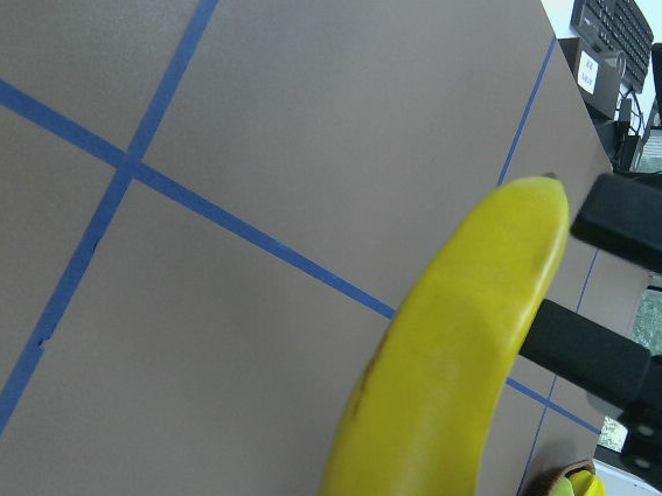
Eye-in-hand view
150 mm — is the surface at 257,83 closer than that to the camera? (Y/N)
N
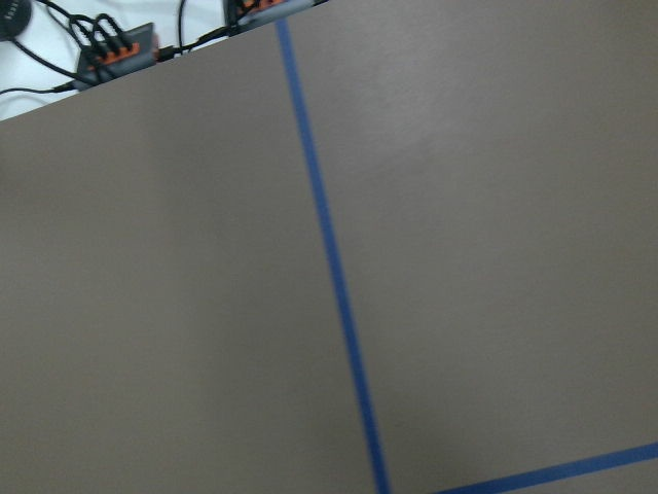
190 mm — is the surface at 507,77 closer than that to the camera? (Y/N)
N
